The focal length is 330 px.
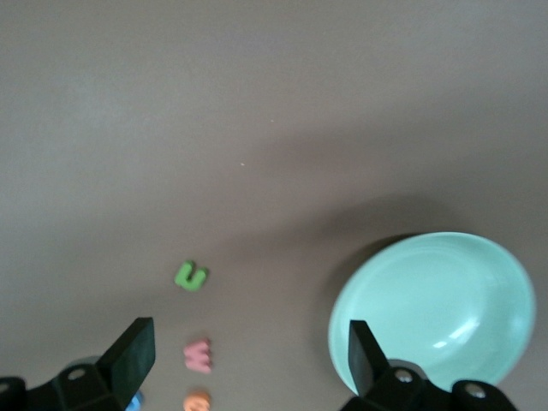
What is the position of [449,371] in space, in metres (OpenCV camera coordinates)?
(0.185, 0.175, 0.350)

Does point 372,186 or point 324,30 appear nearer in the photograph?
point 324,30

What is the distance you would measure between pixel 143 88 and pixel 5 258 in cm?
20.6

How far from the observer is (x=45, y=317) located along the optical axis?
0.32 m

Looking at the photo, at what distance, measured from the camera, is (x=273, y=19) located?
26.4 centimetres

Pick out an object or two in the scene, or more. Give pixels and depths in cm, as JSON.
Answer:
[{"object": "green plate", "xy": [437, 308], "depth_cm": 33.2}]

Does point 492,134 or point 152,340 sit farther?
point 492,134

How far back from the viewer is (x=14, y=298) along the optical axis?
12.43 inches

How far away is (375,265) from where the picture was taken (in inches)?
12.15

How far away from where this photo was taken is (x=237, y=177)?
0.967ft

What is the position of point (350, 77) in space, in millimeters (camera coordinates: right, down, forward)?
(63, -109, 277)

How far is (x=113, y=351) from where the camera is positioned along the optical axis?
0.12m

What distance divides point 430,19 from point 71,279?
0.39m

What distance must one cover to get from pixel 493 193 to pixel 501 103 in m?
0.08

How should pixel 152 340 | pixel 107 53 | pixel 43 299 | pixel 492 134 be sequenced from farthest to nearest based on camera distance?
pixel 43 299
pixel 492 134
pixel 107 53
pixel 152 340

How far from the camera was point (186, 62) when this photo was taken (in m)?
0.27

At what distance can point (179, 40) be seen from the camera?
265mm

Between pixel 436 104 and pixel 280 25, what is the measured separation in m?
0.15
